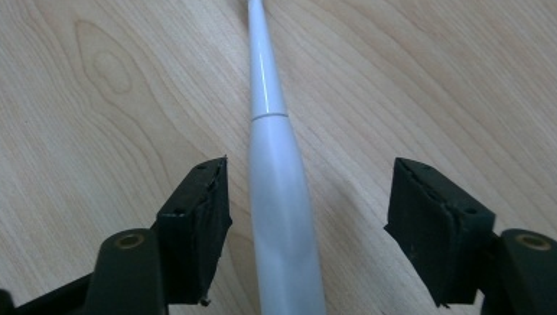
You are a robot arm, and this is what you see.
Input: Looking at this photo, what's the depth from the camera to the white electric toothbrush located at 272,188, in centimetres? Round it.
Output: 12
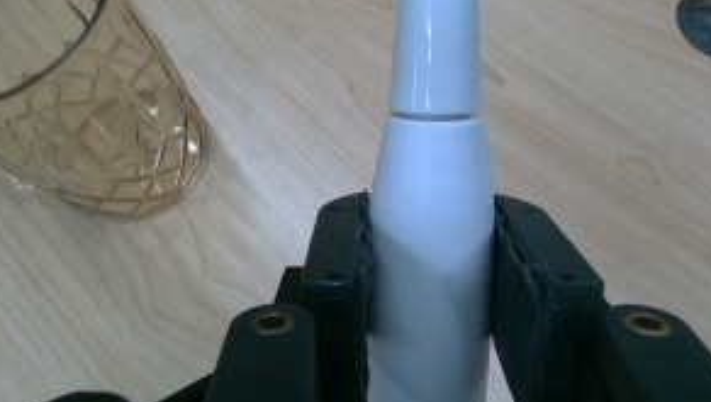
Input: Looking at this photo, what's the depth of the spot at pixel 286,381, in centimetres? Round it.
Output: 6
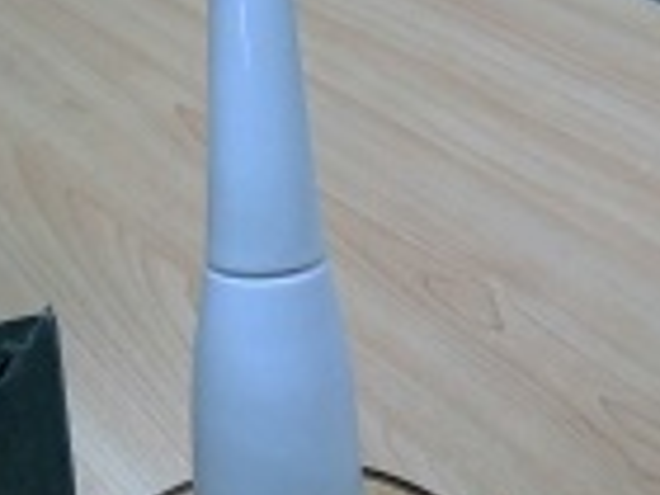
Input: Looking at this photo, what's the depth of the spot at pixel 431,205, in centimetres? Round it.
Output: 34
